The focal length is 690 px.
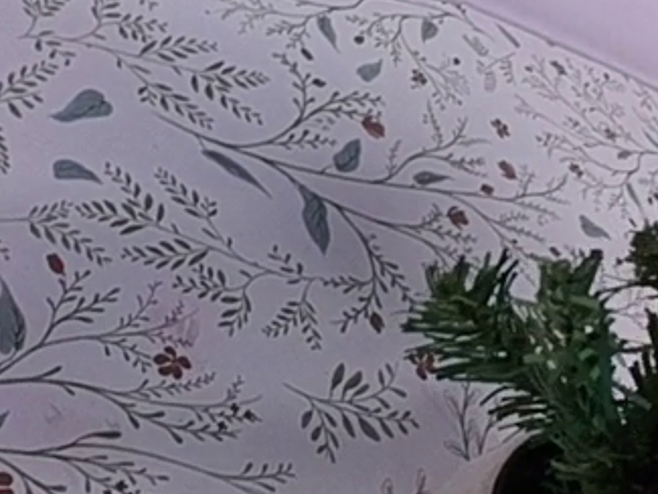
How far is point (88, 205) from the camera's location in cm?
29.6

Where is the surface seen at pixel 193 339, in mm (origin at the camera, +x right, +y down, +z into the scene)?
(-58, 39, 289)

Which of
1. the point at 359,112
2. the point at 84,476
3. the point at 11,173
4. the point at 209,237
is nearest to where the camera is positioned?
the point at 84,476

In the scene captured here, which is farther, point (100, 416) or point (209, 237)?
point (209, 237)

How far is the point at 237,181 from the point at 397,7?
0.770ft

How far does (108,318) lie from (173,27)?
0.184m

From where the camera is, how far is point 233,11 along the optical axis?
0.406 metres

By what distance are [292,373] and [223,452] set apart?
50 millimetres

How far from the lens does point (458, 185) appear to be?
42.4 cm

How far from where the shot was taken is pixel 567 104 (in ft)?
1.803

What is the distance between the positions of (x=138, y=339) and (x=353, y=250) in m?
0.126

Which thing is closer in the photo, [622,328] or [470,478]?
[470,478]

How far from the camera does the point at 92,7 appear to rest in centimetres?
35.3

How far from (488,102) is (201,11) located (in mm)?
219

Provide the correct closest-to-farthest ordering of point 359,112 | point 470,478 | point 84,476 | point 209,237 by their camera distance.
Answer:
point 84,476 → point 470,478 → point 209,237 → point 359,112

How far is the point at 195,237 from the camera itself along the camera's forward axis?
31.5 centimetres

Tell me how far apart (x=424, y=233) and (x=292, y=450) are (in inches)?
6.11

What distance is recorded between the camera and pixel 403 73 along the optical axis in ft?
1.493

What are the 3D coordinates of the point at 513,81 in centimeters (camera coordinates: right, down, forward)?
(14.5, -13.0, 52.1)

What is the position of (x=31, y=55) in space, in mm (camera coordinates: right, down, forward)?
(-152, -95, 319)

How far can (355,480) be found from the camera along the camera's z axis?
0.291m

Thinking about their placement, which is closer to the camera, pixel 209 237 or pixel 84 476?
pixel 84 476

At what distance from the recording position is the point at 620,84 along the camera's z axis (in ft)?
2.057
